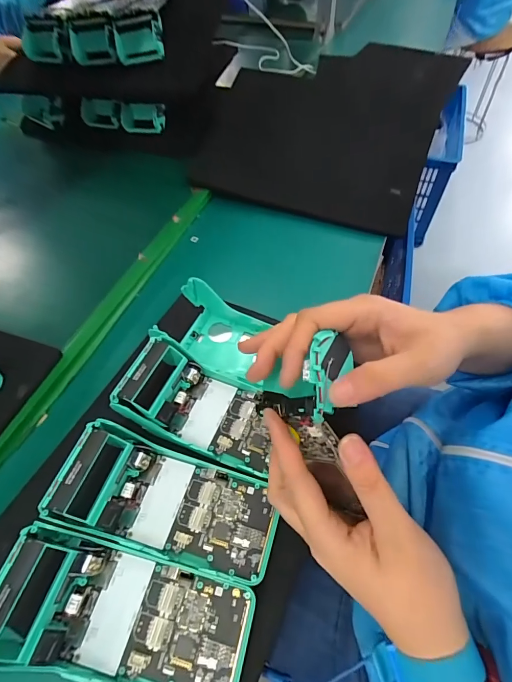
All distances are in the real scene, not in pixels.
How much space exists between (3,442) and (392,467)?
37.6 centimetres

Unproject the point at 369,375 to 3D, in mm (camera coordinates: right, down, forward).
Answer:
(70, 21, 211)

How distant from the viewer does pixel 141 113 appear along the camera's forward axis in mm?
610

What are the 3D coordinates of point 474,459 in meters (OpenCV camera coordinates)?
(0.142, 0.077, 0.221)

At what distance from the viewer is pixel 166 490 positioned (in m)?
0.305

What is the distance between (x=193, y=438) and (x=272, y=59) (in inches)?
36.06

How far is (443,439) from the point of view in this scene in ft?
1.133

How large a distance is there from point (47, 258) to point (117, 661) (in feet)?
4.057

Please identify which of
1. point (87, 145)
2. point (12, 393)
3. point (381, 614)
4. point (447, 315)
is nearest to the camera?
point (381, 614)

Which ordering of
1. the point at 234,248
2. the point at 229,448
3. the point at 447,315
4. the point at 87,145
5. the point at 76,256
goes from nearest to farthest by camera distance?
1. the point at 447,315
2. the point at 229,448
3. the point at 234,248
4. the point at 87,145
5. the point at 76,256

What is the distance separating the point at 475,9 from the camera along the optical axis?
5.067ft

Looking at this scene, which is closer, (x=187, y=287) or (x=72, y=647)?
(x=72, y=647)

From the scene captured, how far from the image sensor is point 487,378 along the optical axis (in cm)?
30.8

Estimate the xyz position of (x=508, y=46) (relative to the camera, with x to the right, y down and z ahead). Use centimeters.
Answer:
(128.8, -150.3, 171.9)

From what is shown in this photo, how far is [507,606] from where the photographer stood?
7.37 inches

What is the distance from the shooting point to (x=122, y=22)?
518 millimetres

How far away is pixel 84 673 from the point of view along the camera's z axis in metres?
0.237

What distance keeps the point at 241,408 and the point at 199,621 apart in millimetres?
165

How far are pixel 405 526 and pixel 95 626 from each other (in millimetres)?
232

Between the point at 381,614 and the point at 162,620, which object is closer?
the point at 381,614

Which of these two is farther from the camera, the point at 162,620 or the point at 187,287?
the point at 187,287

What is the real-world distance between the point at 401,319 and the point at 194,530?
0.229m

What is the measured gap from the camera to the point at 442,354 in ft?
0.737
